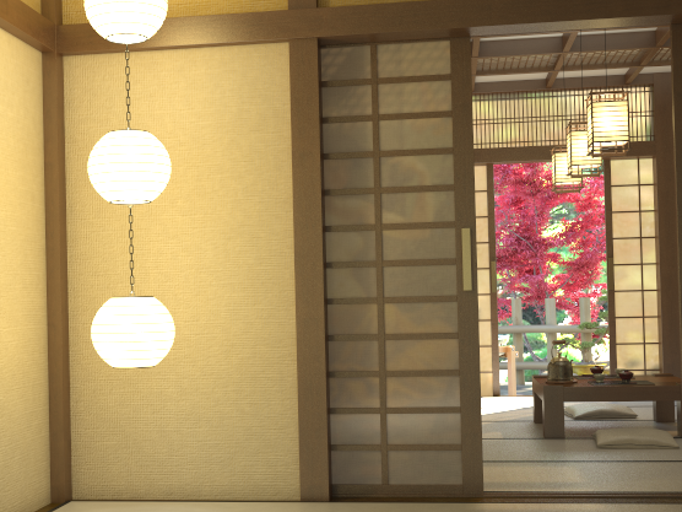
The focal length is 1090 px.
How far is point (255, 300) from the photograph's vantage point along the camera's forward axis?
530cm

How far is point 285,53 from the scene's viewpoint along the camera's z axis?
5.34 m

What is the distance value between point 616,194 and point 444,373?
5.74 m

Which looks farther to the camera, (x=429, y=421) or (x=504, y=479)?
(x=504, y=479)

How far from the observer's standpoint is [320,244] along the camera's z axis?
5.23 meters

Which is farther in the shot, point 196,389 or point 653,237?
point 653,237

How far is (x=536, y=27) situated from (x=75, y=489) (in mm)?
3183

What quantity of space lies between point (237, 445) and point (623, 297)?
6117 mm

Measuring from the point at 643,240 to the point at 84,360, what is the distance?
6.62 meters

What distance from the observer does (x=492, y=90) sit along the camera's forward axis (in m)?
10.5

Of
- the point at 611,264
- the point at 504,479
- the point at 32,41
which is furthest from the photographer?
the point at 611,264

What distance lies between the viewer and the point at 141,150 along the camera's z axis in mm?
4554

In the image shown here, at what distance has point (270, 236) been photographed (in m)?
5.31

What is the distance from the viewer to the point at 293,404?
5266mm

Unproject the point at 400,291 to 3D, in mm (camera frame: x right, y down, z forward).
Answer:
(290, 175, 5368)

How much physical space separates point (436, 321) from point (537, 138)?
18.2ft

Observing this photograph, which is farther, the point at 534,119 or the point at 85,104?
the point at 534,119

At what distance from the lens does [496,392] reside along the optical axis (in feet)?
34.6

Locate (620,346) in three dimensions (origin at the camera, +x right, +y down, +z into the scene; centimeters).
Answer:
(264, 86, 1047)

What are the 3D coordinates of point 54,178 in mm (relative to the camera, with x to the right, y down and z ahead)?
(-1419, -383, 5324)

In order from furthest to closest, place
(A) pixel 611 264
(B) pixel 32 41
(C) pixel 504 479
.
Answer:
(A) pixel 611 264
(C) pixel 504 479
(B) pixel 32 41

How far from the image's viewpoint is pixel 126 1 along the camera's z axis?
4.56 m

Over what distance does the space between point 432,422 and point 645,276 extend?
5.73 metres
